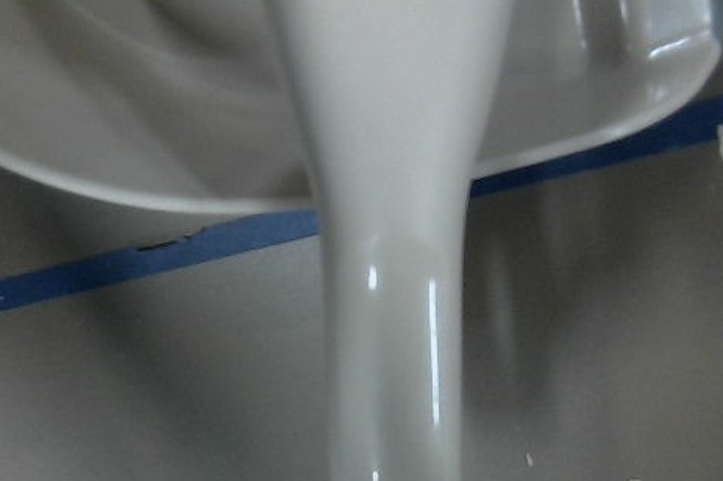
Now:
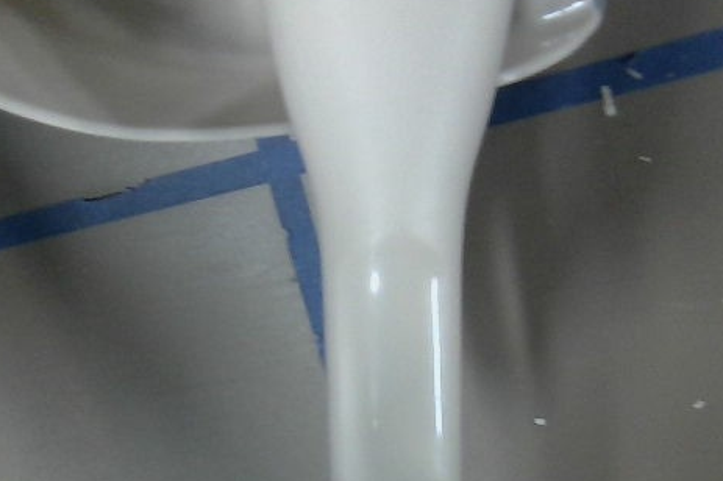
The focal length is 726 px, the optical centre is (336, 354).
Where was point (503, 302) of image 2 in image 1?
[593, 358]
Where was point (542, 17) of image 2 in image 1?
[650, 54]
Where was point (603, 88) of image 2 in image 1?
[719, 127]
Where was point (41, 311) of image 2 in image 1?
[93, 362]
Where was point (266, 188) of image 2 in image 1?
hidden
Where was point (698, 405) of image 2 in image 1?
out of view
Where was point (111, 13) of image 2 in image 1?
[162, 56]
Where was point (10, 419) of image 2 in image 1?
[63, 467]
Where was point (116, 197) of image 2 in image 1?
[169, 247]
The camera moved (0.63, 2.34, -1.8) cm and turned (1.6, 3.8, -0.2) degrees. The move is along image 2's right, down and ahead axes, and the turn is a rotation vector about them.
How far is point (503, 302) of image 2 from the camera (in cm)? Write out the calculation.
Match in image 1: (593, 358)
Lens distortion: small
With the camera's turn undone = (593, 358) rotated by (-1.6, -3.8, 0.2) degrees = (540, 379)
Disparity in y = 379 − 302 = 77 px
Pixels from centre = 379 − 354 = 25 px
Depth = (focal length × move down − pixels from centre × move ahead) ÷ disparity = (726 × 2.34 − 25 × (-1.8)) ÷ 77 = (1698.84 − (-45)) ÷ 77 = 1743.84 ÷ 77 = 22.6 cm
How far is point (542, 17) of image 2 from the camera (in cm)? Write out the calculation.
Match in image 1: (650, 54)
Lens distortion: small
With the camera's turn undone = (650, 54) rotated by (-1.6, -3.8, 0.2) degrees = (592, 86)
Disparity in y = 86 − 17 = 69 px
Pixels from centre = 86 − 354 = -268 px
Depth = (focal length × move down − pixels from centre × move ahead) ÷ disparity = (726 × 2.34 − (-268) × (-1.8)) ÷ 69 = (1698.84 − 482.4) ÷ 69 = 1216.44 ÷ 69 = 17.6 cm
